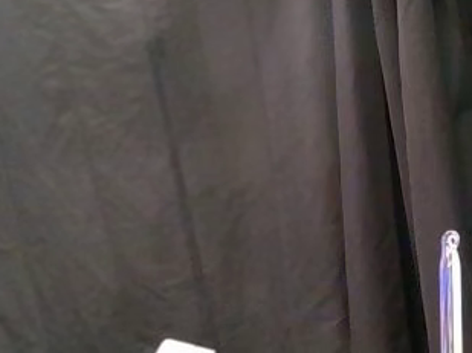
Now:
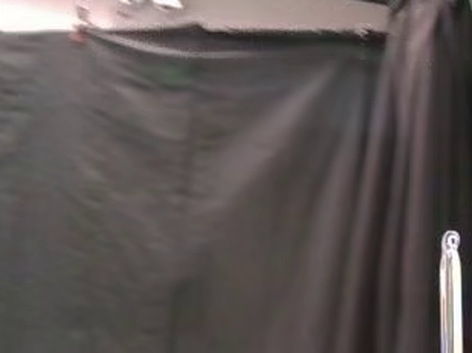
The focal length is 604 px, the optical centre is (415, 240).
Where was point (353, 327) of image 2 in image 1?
[349, 42]
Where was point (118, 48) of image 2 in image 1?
out of view
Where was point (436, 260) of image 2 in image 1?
out of view
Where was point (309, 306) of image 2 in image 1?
[299, 38]
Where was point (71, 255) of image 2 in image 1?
[30, 36]
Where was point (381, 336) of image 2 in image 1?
[380, 43]
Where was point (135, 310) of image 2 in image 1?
[117, 82]
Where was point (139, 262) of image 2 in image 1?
[105, 27]
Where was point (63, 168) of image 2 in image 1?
out of view
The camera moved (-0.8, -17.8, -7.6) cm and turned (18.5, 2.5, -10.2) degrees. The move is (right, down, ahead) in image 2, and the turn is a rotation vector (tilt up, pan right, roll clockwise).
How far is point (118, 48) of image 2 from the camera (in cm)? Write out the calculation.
Same point in image 1: out of view, so can't triangulate
Estimated depth ≈ 139.5 cm
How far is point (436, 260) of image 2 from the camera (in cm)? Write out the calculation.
Same point in image 1: out of view, so can't triangulate
Estimated depth ≈ 104.6 cm
